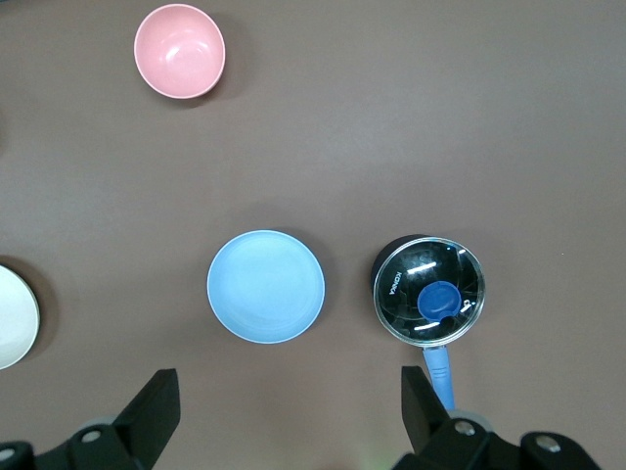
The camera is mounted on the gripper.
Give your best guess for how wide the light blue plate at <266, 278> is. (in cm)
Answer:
19.8 cm
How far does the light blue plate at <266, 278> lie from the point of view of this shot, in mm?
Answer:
659 mm
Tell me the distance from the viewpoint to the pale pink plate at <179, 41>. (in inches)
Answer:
23.3 in
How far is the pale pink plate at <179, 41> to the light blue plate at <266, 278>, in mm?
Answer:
407 mm
